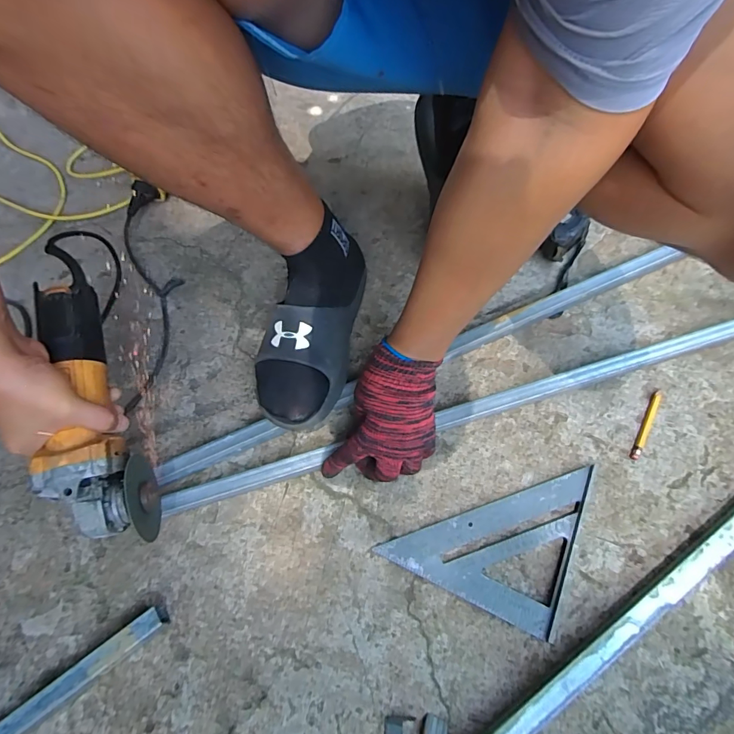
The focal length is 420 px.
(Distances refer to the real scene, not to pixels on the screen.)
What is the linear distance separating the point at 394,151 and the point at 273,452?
557 mm

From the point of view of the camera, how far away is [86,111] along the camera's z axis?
240mm

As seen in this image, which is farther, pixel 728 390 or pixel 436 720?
pixel 728 390

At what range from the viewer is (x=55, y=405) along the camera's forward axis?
37.8 centimetres

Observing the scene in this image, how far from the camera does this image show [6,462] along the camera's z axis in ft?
1.664

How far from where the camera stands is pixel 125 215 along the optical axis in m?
0.711

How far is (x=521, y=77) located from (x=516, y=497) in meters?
0.368

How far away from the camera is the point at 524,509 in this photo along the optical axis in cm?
43.1

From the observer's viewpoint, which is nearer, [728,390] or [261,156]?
[261,156]

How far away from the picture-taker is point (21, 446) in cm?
39.5

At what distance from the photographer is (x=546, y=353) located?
52.7 cm

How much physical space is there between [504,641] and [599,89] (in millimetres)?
428

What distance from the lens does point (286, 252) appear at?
0.440 metres

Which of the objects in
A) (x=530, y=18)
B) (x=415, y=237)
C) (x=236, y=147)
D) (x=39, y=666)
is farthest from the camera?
(x=415, y=237)

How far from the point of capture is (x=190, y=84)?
246 mm

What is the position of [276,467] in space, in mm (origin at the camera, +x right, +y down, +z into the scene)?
(-99, 111, 459)

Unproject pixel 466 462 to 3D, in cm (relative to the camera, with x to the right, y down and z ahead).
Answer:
(11.2, 10.8, 46.6)

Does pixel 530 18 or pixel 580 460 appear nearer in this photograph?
pixel 530 18

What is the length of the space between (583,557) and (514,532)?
69 mm

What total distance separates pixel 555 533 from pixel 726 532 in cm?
15.8

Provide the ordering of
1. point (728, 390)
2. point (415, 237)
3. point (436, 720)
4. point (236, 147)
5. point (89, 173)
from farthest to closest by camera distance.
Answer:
point (89, 173) → point (415, 237) → point (728, 390) → point (436, 720) → point (236, 147)

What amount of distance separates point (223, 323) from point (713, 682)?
648 mm

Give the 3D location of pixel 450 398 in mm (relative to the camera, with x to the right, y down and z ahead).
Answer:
(102, 38, 507)
